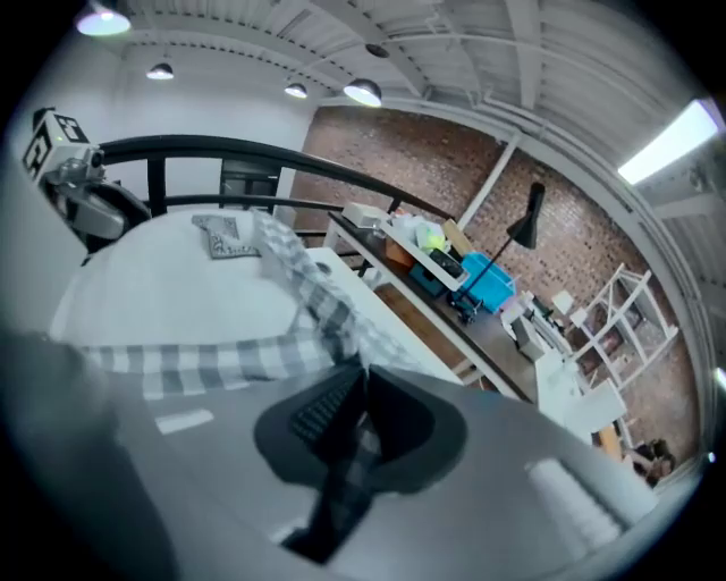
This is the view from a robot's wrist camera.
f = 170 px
1. the camera and the spot at pixel 280,132 less than 200 cm apart? Return a boolean.
False
2. In three-dimensional space, how far apart are the spot at pixel 489,183 and the spot at pixel 351,271? (in cm)
258 cm
3. Out of the spot at pixel 351,271 and the spot at pixel 297,141, which one is the farther away?
The spot at pixel 297,141
4. Which is the more faraway one, the spot at pixel 408,146 or the spot at pixel 489,183?
The spot at pixel 408,146
